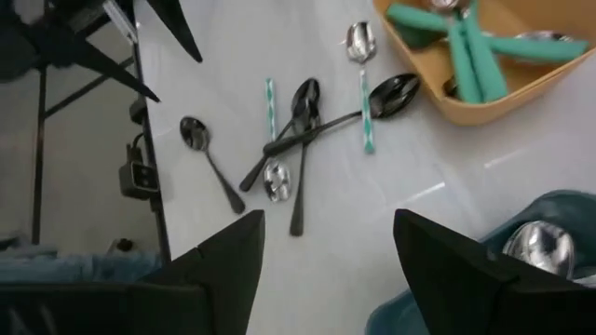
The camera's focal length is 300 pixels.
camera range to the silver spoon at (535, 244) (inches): 9.5
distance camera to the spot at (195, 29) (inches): 20.7
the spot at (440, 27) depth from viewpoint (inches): 13.1
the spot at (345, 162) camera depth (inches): 14.2
